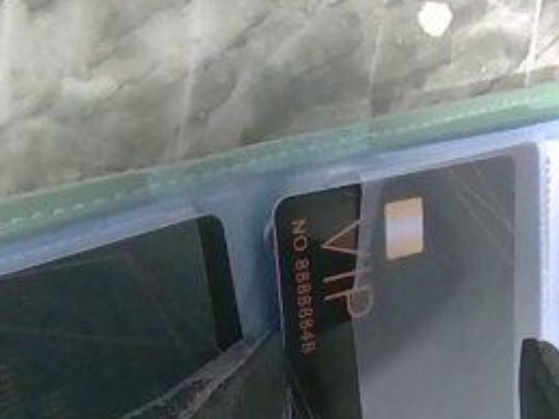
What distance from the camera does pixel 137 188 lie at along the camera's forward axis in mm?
143

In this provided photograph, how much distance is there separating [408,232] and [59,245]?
6.5 centimetres

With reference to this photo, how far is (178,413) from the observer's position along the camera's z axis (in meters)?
0.108

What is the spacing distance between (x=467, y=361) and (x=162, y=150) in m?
0.081

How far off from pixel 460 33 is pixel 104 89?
0.071m

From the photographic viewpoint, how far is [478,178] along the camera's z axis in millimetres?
170

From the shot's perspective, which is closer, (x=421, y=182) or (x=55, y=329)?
(x=55, y=329)

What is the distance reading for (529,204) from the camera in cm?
18.0

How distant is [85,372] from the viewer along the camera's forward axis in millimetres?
142

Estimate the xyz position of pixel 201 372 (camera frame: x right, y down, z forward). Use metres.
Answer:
(-0.011, 0.024, 0.128)

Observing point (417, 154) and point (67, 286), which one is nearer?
point (67, 286)

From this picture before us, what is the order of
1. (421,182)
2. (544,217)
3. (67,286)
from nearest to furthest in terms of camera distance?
(67,286) → (421,182) → (544,217)

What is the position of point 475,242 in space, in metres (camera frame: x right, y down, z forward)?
(0.041, 0.007, 0.173)

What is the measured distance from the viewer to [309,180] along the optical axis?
6.09 inches

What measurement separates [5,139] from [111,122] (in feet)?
0.051

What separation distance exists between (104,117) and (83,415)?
1.89 inches

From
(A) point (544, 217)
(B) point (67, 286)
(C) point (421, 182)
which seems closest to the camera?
(B) point (67, 286)

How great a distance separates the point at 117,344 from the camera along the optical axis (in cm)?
14.3

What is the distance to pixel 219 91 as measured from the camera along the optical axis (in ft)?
0.480

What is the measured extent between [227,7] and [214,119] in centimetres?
1.8

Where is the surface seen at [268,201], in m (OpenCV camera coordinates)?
(-0.001, -0.001, 0.152)

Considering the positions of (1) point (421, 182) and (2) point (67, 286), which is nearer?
(2) point (67, 286)

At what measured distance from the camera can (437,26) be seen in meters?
0.165
